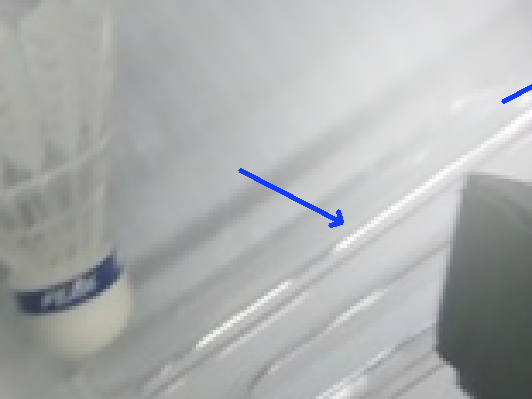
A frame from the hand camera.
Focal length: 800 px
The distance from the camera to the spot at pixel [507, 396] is 9.8 centimetres.
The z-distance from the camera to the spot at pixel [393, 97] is 21.2 centimetres.
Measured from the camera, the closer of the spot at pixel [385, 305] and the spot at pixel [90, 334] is the spot at pixel [90, 334].
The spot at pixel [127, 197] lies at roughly 19.9 centimetres from the camera.
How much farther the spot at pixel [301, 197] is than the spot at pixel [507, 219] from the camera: 11.1 centimetres.
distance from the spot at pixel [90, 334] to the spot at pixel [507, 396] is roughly 10.6 centimetres
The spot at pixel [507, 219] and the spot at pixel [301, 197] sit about 11.2 centimetres from each other.
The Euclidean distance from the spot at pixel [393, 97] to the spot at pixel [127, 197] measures 7.1 centimetres.
